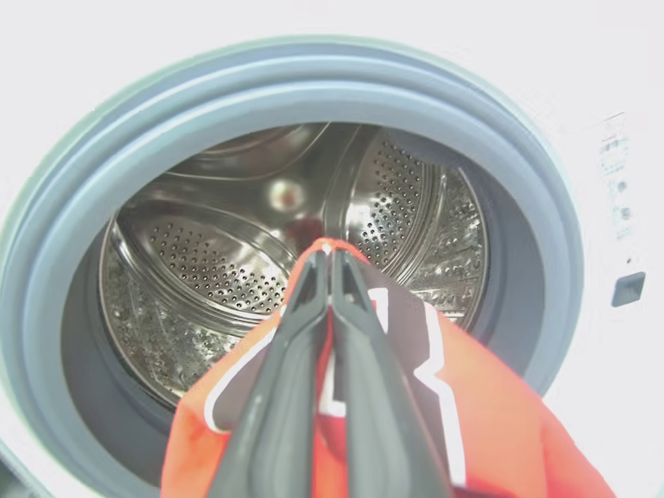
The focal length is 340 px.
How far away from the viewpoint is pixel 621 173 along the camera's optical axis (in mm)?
179

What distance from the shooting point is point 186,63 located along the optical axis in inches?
5.35

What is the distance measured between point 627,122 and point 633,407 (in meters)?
0.23

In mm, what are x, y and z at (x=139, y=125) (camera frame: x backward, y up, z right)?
(-143, 52, -82)

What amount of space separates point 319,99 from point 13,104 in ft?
0.42

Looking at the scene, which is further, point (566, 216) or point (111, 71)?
point (566, 216)

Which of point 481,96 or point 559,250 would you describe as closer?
point 481,96

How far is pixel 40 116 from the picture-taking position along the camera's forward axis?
139mm

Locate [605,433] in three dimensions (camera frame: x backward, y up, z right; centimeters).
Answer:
(-27.4, -15.3, 22.6)

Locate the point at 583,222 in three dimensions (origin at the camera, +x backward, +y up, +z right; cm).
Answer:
(-19.1, 1.5, 14.5)

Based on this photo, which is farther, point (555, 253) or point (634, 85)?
point (555, 253)

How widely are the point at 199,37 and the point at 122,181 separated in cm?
6.9

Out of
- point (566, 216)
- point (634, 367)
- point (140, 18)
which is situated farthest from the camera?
point (634, 367)

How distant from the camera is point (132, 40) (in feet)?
0.43

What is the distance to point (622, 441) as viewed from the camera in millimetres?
276

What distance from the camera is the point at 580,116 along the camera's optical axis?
0.16 metres

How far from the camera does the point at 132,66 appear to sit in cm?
13.4

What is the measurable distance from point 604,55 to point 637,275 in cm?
14.2

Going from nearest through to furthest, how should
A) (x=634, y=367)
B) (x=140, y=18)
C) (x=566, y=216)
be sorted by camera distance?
(x=140, y=18), (x=566, y=216), (x=634, y=367)

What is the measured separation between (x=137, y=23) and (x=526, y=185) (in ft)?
0.63

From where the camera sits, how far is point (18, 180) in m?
0.15

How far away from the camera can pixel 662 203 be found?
0.623ft

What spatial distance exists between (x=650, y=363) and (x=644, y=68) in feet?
0.70
